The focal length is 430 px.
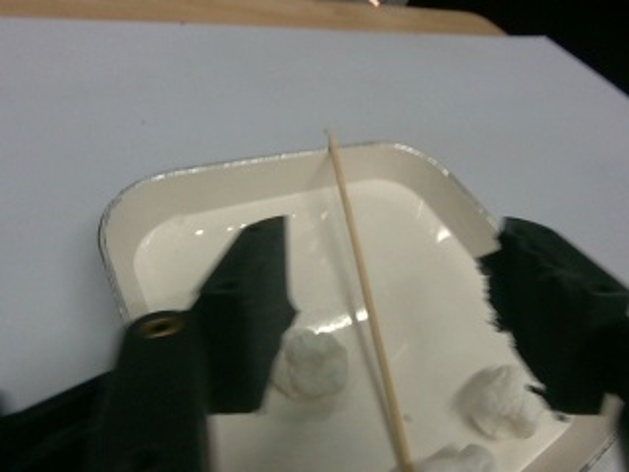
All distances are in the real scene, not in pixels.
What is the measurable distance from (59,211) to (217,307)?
0.394ft

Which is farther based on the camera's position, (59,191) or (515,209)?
(515,209)

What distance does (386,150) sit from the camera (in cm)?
20.6

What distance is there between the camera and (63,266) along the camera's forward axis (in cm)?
14.9

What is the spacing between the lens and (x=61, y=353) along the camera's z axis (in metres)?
0.131

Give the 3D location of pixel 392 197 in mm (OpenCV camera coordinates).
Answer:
(38, -19, 207)

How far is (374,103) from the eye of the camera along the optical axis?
269 millimetres

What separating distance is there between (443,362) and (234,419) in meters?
0.075

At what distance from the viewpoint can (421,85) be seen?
0.302 m

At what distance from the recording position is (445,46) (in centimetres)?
36.3

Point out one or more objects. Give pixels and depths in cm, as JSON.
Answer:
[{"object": "white tray", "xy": [122, 223], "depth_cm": 14.8}]

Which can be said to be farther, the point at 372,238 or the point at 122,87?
the point at 122,87

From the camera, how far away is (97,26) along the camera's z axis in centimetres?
25.0

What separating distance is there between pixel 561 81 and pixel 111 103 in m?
0.377

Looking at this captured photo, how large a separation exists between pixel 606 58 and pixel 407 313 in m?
0.788

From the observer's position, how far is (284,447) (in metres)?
0.124

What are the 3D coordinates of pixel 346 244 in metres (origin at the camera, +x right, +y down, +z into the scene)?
(0.014, 0.004, 0.181)

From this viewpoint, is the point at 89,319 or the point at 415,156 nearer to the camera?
the point at 89,319
